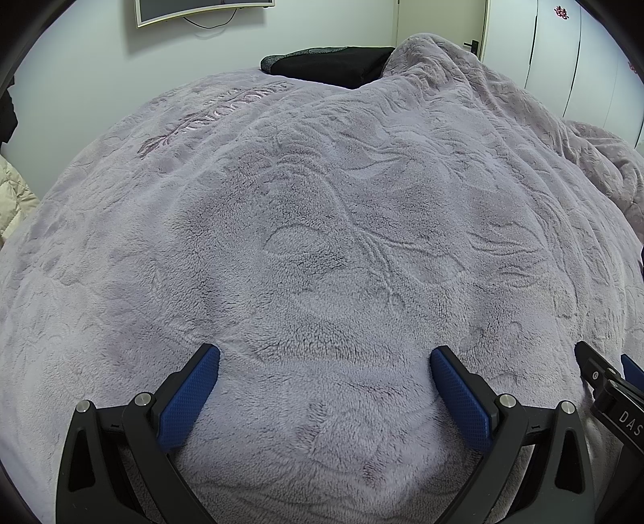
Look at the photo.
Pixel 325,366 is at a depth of 0.080 m.
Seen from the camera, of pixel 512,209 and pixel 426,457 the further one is pixel 512,209.
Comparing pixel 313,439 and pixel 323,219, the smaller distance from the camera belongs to pixel 313,439.
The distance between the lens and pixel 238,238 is 0.101 m.
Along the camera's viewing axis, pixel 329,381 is 0.077 m out.
